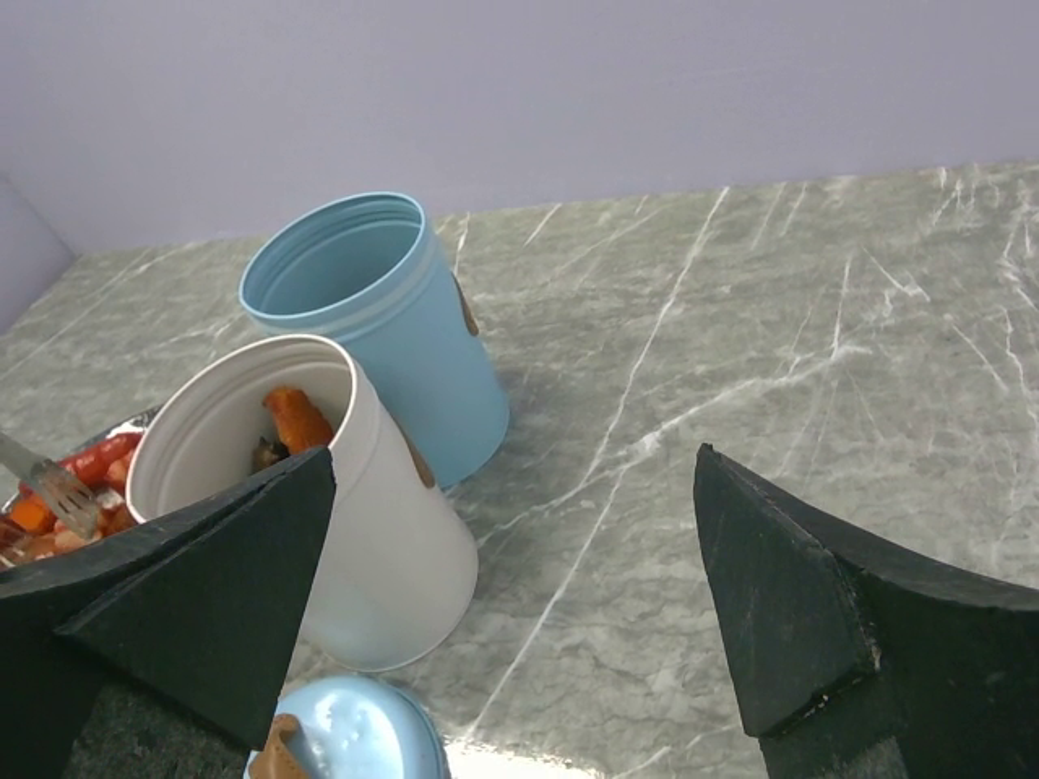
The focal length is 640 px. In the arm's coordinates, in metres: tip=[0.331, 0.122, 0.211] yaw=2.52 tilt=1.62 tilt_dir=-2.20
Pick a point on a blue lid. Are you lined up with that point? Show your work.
Blue lid: pixel (351, 731)
Where the gripper would land, going straight down: (641, 718)
Gap right in the picture ≈ -0.131 m
Gap up in the picture ≈ -0.006 m
Picture right, in the arm's axes = (cos(yaw), sin(yaw)) = (cos(2.52), sin(2.52)) = (-0.813, 0.582)
Picture up, in the arm's axes = (-sin(yaw), cos(yaw)) = (-0.582, -0.813)
Move = gap right × picture right + gap up × picture up = -0.131 × (-0.813, 0.582) + (-0.006) × (-0.582, -0.813) = (0.110, -0.071) m
Target = tip + move = (0.331, 0.122) + (0.110, -0.071) = (0.441, 0.051) m
Distance to move = √(0.110² + (-0.071)²) = 0.131 m
Lined up (within 0.02 m)? 0.131 ≥ 0.02, so no
